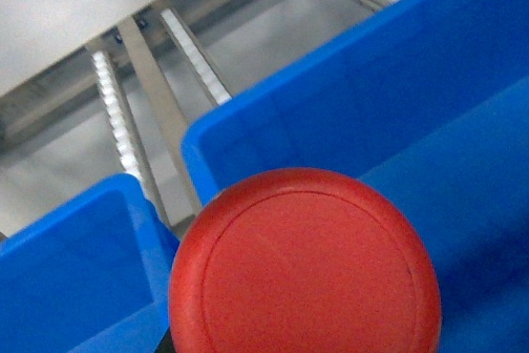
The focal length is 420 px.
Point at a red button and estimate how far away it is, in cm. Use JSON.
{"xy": [303, 294], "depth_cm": 5.8}
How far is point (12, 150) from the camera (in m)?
0.951
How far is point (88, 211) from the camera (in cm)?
31.8
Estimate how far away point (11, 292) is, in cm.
34.6
